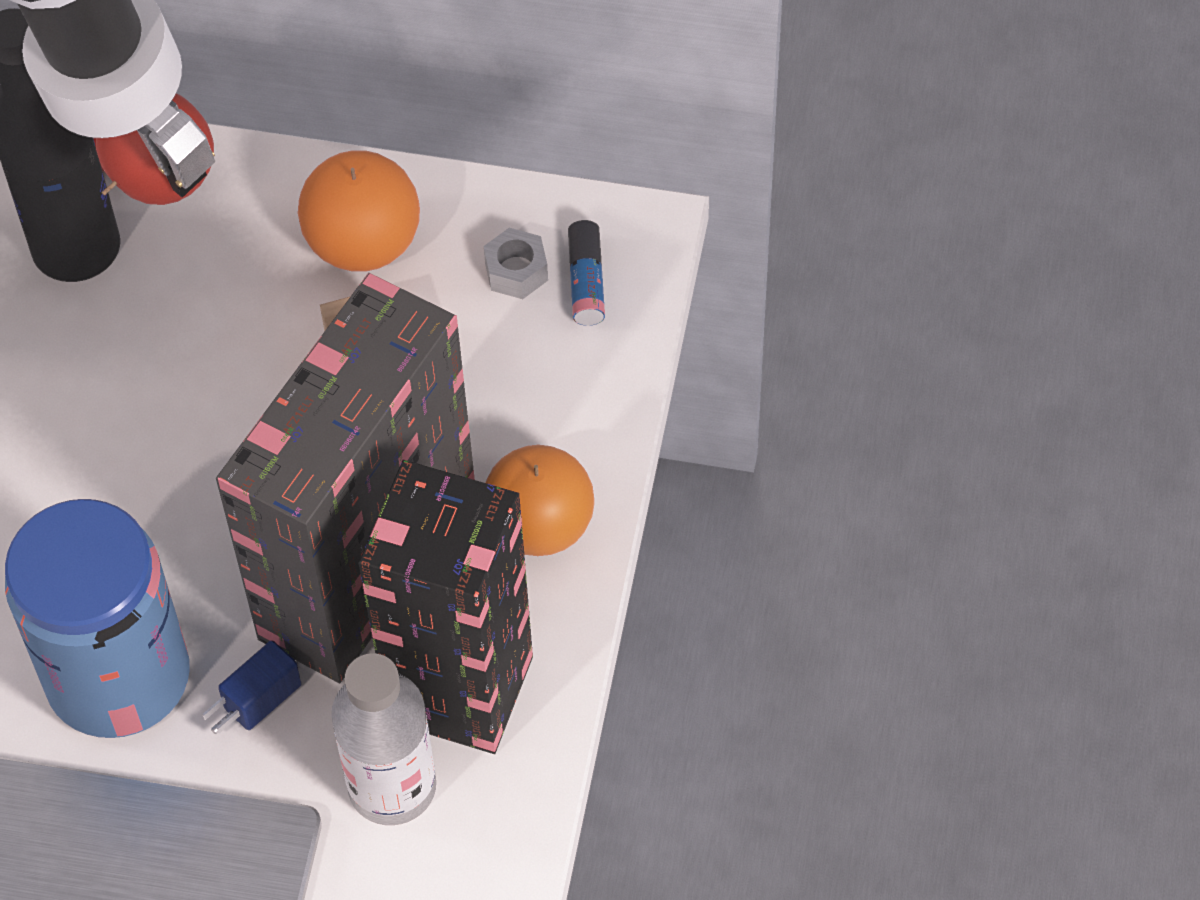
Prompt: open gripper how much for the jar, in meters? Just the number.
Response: 0.09

